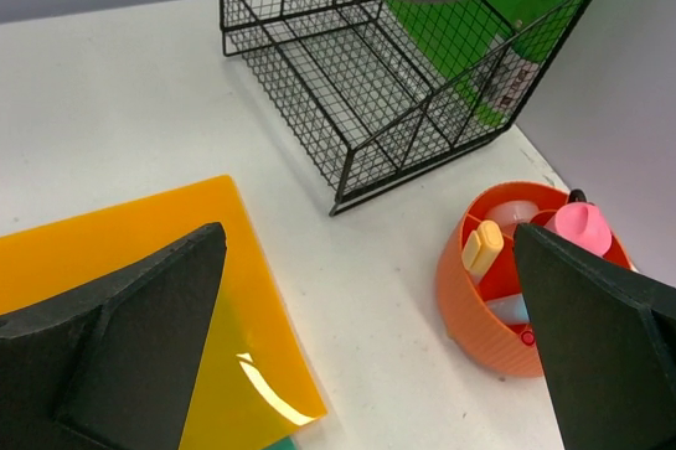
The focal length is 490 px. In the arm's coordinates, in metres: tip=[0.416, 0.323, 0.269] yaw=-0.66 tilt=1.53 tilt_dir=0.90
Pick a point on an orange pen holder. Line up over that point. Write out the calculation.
Orange pen holder: pixel (501, 347)
Where the gripper would land: (293, 420)
Gap right in the image ≈ 0.145 m
Gap up in the image ≈ 0.043 m
Image right, in the arm's axes = (cos(yaw), sin(yaw)) = (cos(-0.66), sin(-0.66)) = (0.790, -0.613)
Image up, in the arm's axes = (-sin(yaw), cos(yaw)) = (0.613, 0.790)
Move = gap right · image right + gap up · image up = 0.145 · (0.790, -0.613) + 0.043 · (0.613, 0.790) = (0.141, -0.055) m
Goal = tip + move = (0.416, 0.323) + (0.141, -0.055) = (0.557, 0.268) m
Distance to move = √(0.141² + (-0.055)²) = 0.151 m
Already lined up (within 0.02 m)? 0.151 ≥ 0.02, so no
